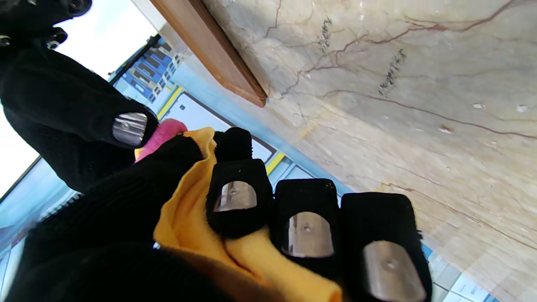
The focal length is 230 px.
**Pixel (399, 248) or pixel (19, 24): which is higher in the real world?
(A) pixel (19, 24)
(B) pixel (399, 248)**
A

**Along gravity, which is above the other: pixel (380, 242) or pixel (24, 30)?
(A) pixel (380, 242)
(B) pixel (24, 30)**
B

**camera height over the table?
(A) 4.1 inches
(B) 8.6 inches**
A

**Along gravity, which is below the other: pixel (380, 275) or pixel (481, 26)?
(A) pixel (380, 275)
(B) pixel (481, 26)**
B

